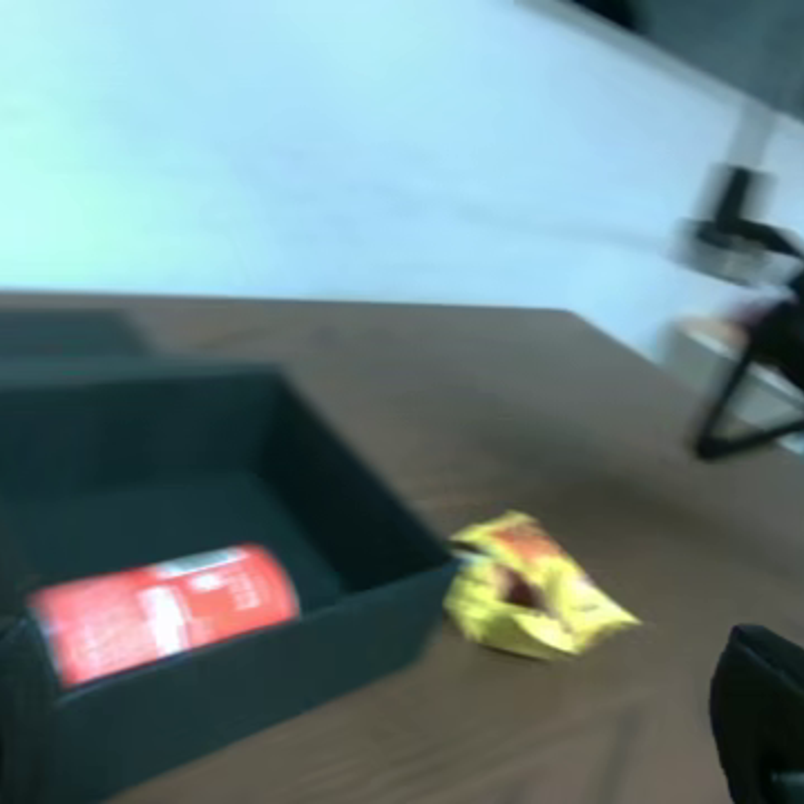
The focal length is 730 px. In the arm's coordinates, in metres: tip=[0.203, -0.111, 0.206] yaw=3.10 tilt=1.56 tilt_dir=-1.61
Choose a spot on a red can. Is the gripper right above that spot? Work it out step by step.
Red can: at (126, 617)
Going straight down, the gripper lands: below the image
Error right in the image ≈ -0.049 m
Error up in the image ≈ 0.135 m
Image right, in the arm's axes = (cos(yaw), sin(yaw)) = (cos(3.10), sin(3.10)) = (-0.999, 0.042)
Image up, in the arm's axes = (-sin(yaw), cos(yaw)) = (-0.042, -0.999)
Move = error right × image right + error up × image up = -0.049 × (-0.999, 0.042) + 0.135 × (-0.042, -0.999) = (0.043, -0.137) m
New position = tip + move = (0.203, -0.111) + (0.043, -0.137) = (0.246, -0.248) m
Length of the move = √(0.043² + (-0.137)²) = 0.144 m
Lined up (within 0.02 m)? 0.144 ≥ 0.02, so no
